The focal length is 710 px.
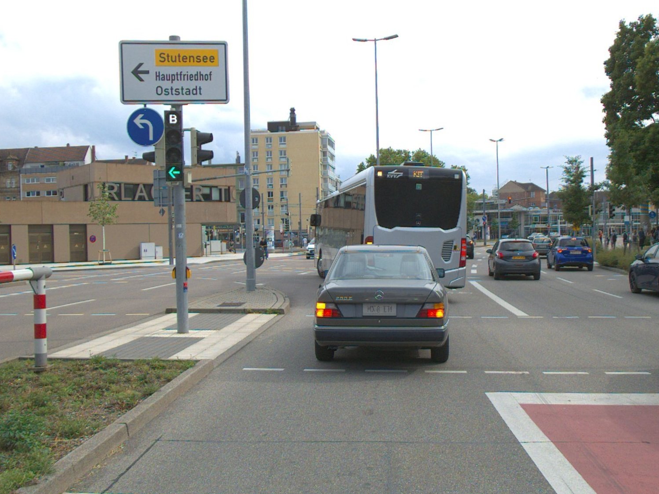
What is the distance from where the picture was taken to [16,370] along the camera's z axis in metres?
7.96

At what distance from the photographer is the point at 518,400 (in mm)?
6725

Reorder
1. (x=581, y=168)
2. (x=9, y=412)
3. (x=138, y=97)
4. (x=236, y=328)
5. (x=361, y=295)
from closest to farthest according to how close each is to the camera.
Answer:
(x=9, y=412) < (x=361, y=295) < (x=138, y=97) < (x=236, y=328) < (x=581, y=168)

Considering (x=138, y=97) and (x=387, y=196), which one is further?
(x=387, y=196)

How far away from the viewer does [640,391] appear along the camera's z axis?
23.3ft

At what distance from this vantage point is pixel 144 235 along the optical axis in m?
59.6

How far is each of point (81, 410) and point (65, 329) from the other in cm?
708

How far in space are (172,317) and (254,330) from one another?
265 cm

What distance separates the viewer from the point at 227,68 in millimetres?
11438

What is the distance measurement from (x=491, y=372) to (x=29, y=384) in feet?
16.5

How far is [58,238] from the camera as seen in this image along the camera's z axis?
55360 mm

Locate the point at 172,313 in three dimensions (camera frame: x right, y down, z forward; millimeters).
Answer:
(-3200, 1295, 14672)

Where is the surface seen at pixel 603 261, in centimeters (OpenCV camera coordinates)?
(1326, 66, 3386)

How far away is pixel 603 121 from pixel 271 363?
168ft

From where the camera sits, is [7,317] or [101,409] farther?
[7,317]

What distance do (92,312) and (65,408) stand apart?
31.8 feet

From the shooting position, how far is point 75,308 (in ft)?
54.3

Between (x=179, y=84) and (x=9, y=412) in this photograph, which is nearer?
(x=9, y=412)

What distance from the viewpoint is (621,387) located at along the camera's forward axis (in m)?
7.26

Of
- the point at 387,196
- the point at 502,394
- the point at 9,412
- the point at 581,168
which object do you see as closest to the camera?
the point at 9,412

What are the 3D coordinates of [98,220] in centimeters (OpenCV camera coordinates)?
(-1605, -174, 5004)

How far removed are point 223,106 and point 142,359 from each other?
5934 millimetres

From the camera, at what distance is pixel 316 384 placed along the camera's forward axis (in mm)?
7672
